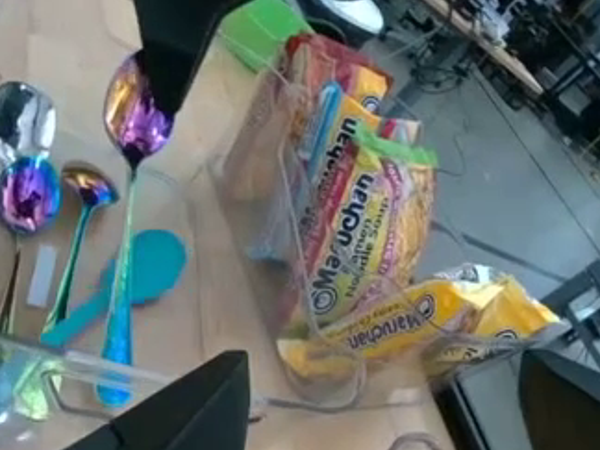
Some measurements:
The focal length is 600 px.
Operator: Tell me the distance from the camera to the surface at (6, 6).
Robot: 444 millimetres
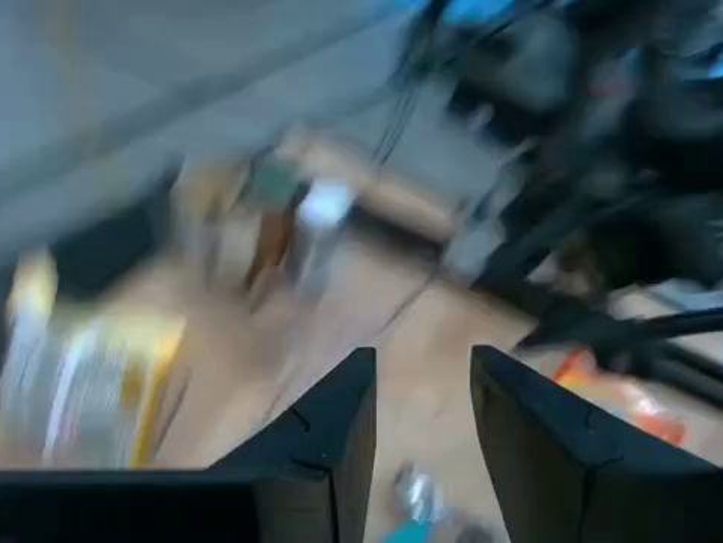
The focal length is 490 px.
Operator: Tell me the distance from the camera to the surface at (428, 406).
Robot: 458 millimetres
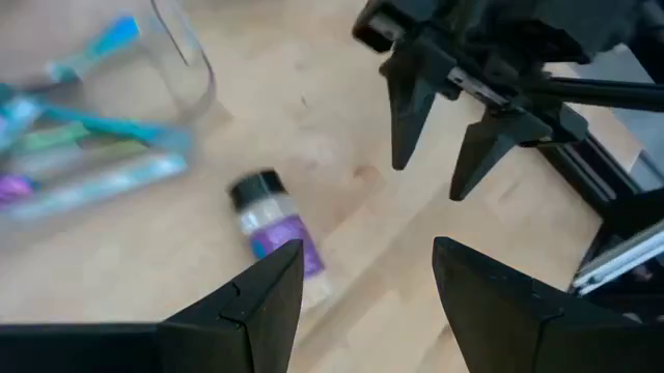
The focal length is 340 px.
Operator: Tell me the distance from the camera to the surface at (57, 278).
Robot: 237 millimetres
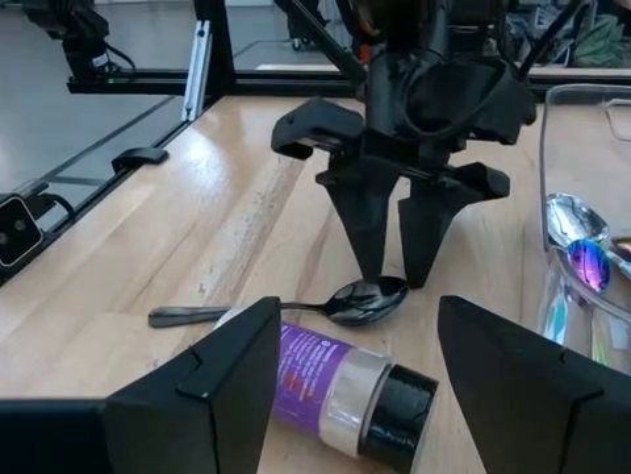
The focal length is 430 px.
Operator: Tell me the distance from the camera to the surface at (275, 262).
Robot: 326 millimetres
